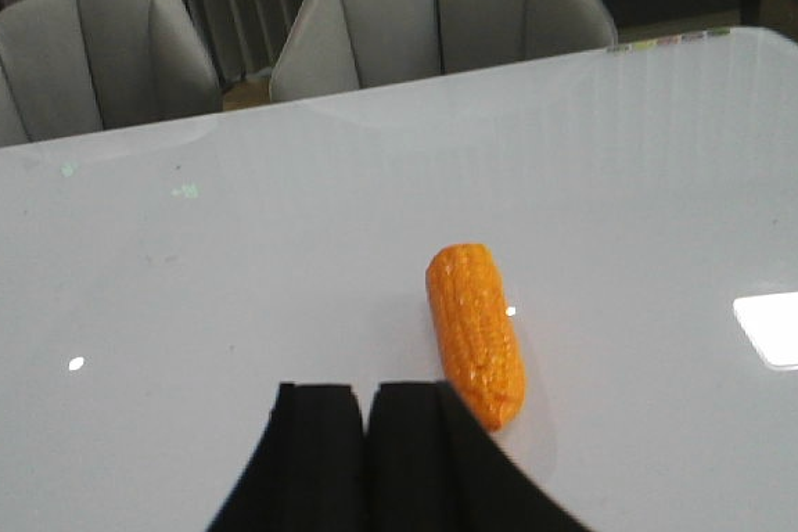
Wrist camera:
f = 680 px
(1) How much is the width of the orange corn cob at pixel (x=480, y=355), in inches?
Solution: Roughly 1.5 in.
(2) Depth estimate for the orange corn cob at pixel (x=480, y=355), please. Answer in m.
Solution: 0.333 m from the camera.
